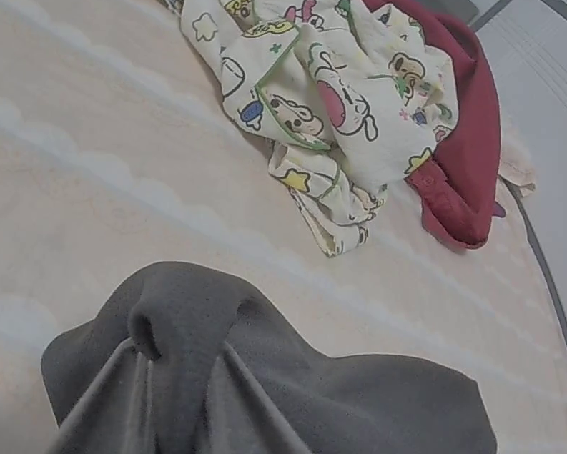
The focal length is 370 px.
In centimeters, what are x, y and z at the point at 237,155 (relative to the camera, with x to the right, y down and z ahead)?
(-2.8, -4.4, 22.5)

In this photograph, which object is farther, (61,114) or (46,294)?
(61,114)

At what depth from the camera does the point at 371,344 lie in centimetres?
24.2

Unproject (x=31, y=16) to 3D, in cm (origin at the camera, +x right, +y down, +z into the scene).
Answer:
(-13.7, -11.6, 15.1)

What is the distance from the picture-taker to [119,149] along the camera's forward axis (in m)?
0.163

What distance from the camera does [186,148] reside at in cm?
19.6

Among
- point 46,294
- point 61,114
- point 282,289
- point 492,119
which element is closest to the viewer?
point 46,294

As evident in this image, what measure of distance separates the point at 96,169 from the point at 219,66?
0.121m

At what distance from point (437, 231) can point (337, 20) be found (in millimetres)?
241

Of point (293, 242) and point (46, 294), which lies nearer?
point (46, 294)

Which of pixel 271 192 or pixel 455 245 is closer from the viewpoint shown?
pixel 271 192

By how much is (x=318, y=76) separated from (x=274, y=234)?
0.101 metres

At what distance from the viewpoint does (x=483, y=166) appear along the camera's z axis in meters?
0.394

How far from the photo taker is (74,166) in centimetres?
14.2

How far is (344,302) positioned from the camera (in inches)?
9.41

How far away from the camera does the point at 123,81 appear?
0.184 m

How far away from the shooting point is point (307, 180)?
0.245 meters

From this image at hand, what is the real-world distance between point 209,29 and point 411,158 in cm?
16.0

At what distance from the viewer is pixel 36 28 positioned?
15.1cm

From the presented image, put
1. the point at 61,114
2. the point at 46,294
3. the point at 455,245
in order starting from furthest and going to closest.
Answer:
the point at 455,245, the point at 61,114, the point at 46,294

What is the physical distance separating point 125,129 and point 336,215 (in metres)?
0.143

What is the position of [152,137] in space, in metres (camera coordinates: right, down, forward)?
(-0.068, -0.046, 0.182)

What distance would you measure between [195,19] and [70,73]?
108mm
